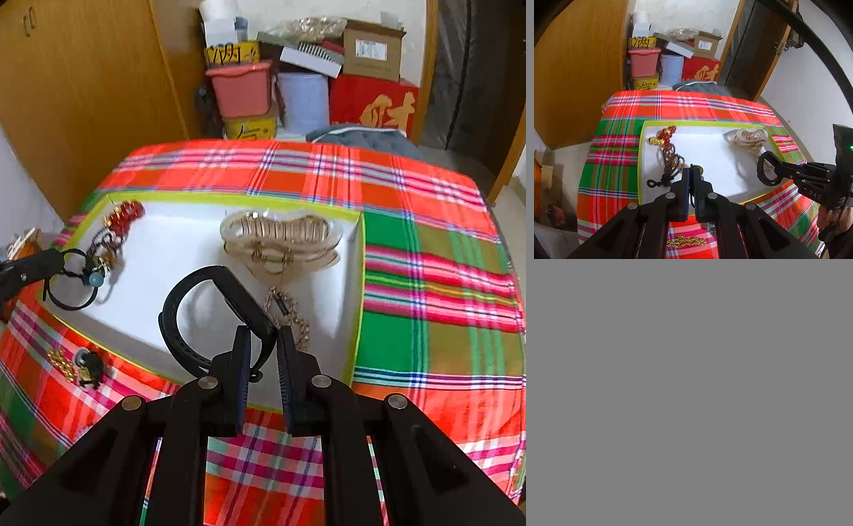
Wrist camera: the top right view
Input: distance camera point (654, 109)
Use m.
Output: 0.267 m
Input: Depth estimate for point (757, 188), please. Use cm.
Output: 18.8 cm
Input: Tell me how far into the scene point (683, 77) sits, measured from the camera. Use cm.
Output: 97.9 cm
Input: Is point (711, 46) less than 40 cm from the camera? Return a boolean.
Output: False
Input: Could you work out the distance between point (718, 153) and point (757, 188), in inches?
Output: 4.0 in
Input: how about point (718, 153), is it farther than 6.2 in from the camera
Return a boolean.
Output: True
